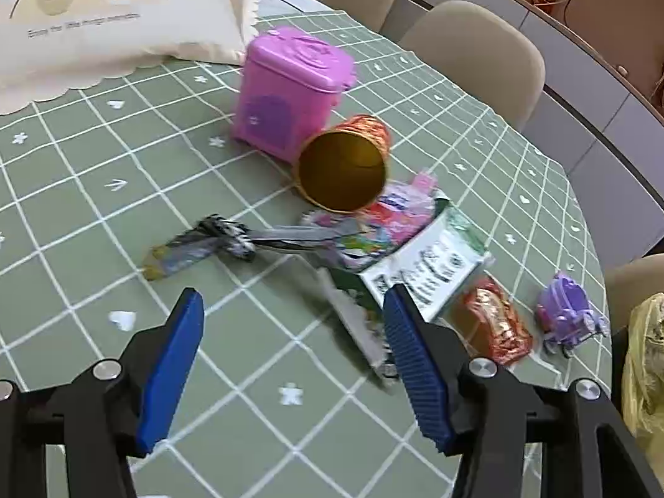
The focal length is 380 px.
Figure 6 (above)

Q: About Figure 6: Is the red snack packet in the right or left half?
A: Right
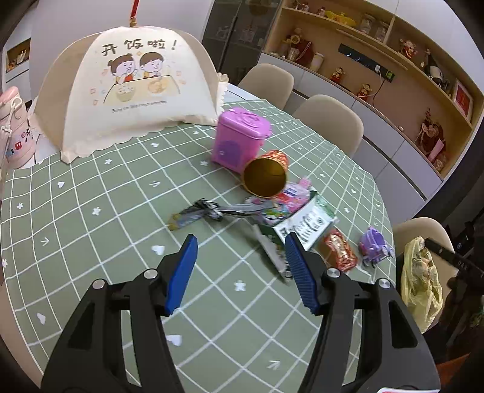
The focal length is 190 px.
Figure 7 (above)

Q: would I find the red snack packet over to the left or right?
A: Right
